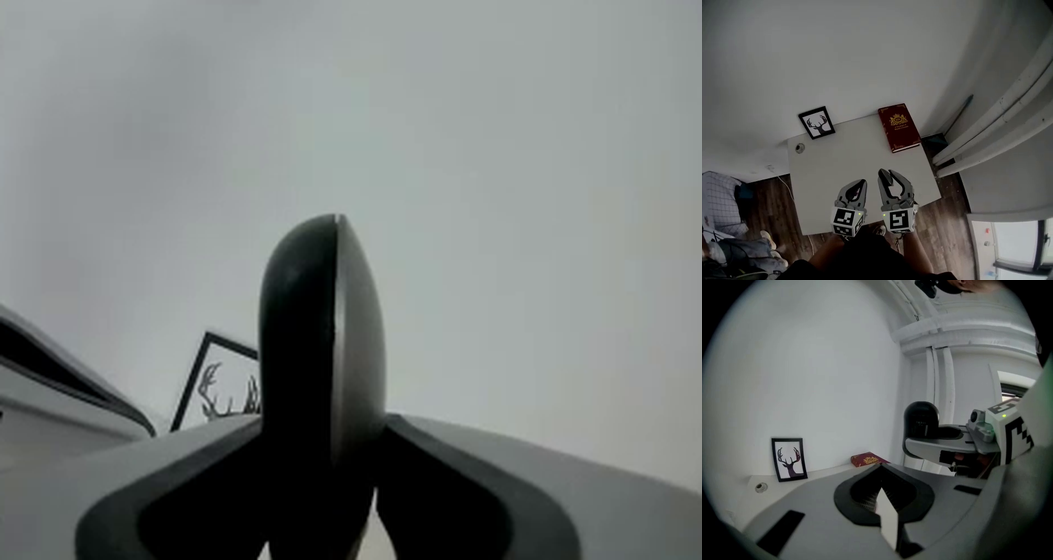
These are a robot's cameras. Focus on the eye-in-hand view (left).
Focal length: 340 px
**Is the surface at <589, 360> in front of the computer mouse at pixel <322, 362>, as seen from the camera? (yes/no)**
No.

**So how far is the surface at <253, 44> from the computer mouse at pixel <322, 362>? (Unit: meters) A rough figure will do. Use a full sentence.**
The straight-line distance between the surface at <253, 44> and the computer mouse at pixel <322, 362> is 0.75 meters.

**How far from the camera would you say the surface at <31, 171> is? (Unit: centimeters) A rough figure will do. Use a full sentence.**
Relative to the camera, the surface at <31, 171> sits at a depth of 75 centimeters.

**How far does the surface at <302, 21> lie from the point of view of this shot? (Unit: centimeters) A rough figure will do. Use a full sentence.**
Seen from the camera, the surface at <302, 21> lies at a depth of 58 centimeters.

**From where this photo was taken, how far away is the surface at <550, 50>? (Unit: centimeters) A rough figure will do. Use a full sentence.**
The distance between the lens and the surface at <550, 50> is 48 centimeters.

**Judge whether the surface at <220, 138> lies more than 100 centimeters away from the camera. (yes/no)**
No.

